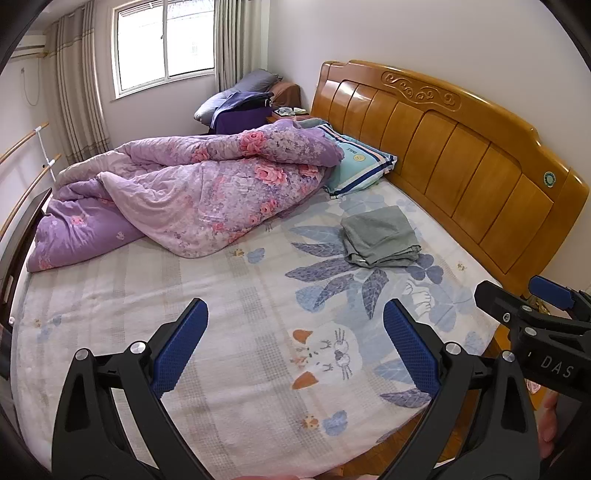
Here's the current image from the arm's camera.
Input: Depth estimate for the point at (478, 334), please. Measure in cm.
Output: Looks like 50.9cm.
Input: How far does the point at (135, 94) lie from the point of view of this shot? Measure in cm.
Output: The camera is 186.5cm from the point at (135, 94).
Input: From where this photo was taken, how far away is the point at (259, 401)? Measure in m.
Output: It's 0.411m away.
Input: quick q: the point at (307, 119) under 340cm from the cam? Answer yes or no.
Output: yes
